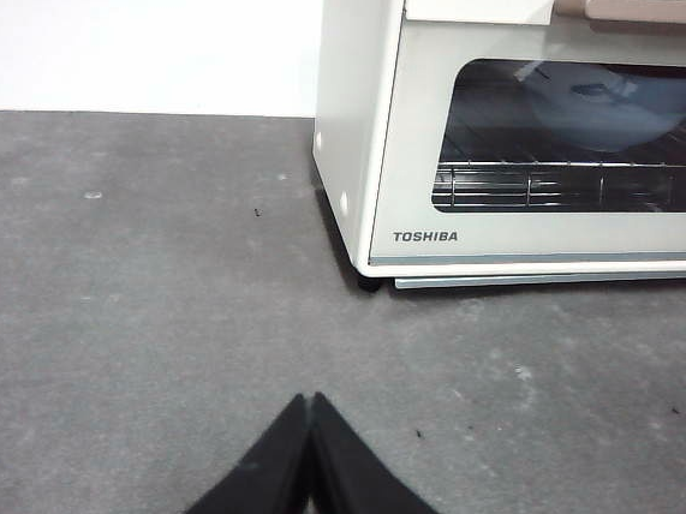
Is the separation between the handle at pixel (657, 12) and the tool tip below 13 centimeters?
Nope
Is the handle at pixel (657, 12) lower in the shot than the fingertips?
Nope
